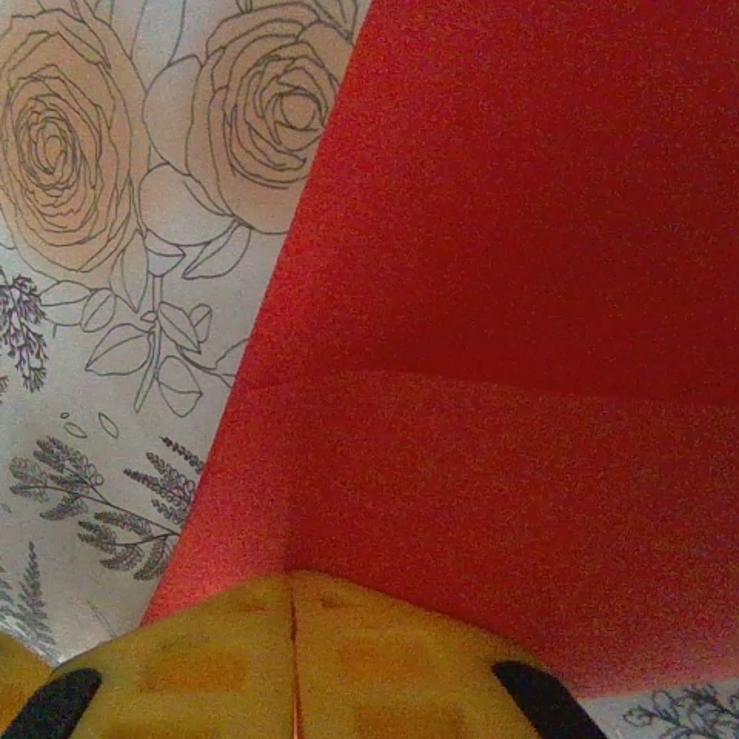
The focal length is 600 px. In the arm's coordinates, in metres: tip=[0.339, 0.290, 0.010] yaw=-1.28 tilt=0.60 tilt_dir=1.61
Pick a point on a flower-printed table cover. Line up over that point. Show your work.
Flower-printed table cover: at (45, 196)
Spot straight below the gripper: (295, 598)
Gap right in the picture ≈ -0.046 m
Gap up in the picture ≈ 0.061 m
Picture right, in the arm's axes = (cos(yaw), sin(yaw)) = (cos(-1.28), sin(-1.28)) = (0.287, -0.958)
Picture up, in the arm's axes = (-sin(yaw), cos(yaw)) = (0.958, 0.287)
Move = gap right × picture right + gap up × picture up = -0.046 × (0.287, -0.958) + 0.061 × (0.958, 0.287) = (0.045, 0.062) m
Target = tip + move = (0.339, 0.290) + (0.045, 0.062) = (0.384, 0.352) m
Length of the move = √(0.045² + 0.062²) = 0.077 m
Lined up before moving (within 0.02 m)? 0.077 ≥ 0.02, so no
